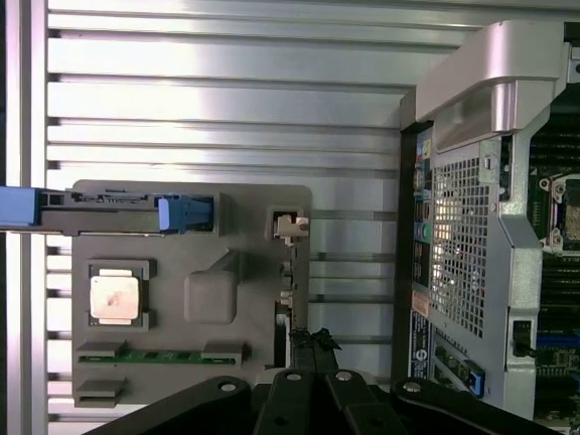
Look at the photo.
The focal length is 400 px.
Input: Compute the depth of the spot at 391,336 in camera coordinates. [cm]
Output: Roughly 37.6 centimeters.
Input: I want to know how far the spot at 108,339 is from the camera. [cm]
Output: The depth is 36.2 centimeters.
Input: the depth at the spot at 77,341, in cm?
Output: The spot at 77,341 sits about 36.3 centimeters away.
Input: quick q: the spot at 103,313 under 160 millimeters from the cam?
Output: No.
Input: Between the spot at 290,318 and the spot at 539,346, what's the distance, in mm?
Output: Approximately 245 millimeters.
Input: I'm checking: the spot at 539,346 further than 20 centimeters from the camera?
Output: Yes.
